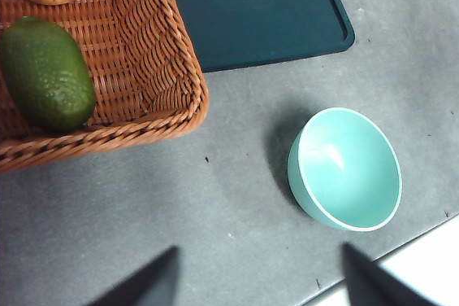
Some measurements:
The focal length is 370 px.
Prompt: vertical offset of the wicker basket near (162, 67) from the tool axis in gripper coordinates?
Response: 41 millimeters up

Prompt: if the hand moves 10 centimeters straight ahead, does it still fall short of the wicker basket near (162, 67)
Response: yes

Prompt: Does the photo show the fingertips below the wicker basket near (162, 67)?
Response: yes

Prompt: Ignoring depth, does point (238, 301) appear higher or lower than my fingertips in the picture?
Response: lower

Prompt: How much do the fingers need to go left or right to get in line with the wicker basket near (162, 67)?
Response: 82 millimeters left

